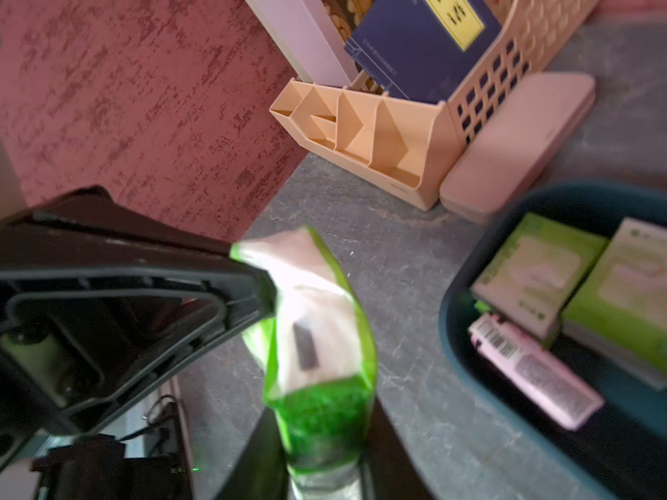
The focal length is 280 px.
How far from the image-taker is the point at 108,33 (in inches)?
14.11

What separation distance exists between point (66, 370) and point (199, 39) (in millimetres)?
490

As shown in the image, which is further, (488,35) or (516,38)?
(488,35)

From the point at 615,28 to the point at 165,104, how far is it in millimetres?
585

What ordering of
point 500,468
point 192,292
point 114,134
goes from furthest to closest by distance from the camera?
point 114,134 > point 500,468 > point 192,292

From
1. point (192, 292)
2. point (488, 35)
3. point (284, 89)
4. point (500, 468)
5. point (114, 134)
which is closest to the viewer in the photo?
point (192, 292)

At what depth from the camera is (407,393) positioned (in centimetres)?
27.1

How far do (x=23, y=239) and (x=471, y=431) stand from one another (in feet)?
0.954

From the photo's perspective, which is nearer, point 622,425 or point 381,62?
point 622,425

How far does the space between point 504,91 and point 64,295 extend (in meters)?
0.402

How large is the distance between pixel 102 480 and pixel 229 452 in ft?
0.421

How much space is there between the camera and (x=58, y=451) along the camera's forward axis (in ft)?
0.925

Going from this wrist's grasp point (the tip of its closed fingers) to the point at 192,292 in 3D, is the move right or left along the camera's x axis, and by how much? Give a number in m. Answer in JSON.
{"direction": "left", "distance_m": 0.037}

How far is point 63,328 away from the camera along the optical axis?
0.079 metres

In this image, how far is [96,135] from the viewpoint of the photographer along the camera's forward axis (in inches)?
15.68

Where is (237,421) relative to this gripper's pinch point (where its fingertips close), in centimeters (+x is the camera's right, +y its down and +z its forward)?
(-12.1, 15.8, 26.6)

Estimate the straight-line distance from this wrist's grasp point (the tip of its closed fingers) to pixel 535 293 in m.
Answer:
0.177

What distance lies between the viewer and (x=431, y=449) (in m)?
0.244

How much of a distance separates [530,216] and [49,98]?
57.2 centimetres

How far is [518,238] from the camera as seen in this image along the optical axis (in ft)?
0.723

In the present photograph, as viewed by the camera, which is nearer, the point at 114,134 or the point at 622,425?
the point at 622,425

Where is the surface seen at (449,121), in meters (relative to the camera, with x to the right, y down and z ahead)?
(0.116, -0.121, 0.285)

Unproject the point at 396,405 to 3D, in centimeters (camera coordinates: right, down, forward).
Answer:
(5.9, 13.7, 27.3)

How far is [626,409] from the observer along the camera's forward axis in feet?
0.641

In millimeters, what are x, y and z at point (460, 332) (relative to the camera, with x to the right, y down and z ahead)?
(98, 60, 225)

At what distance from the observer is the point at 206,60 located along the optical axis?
435mm

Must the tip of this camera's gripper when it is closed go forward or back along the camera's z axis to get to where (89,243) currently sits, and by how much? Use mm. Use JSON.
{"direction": "back", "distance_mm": 21}
